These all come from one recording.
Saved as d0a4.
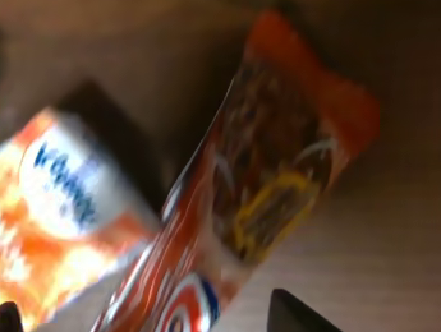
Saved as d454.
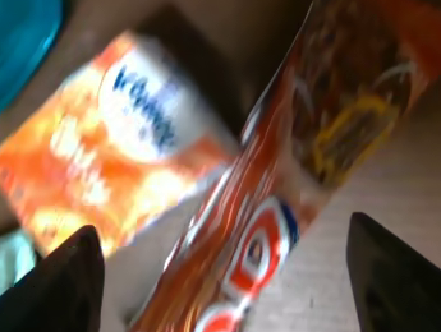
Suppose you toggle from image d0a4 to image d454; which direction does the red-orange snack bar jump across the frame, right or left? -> Right.
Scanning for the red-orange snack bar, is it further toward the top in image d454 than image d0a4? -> Yes.
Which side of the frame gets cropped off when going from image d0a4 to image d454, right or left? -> Right.
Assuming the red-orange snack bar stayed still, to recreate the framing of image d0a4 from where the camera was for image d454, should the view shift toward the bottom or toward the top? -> Toward the top.
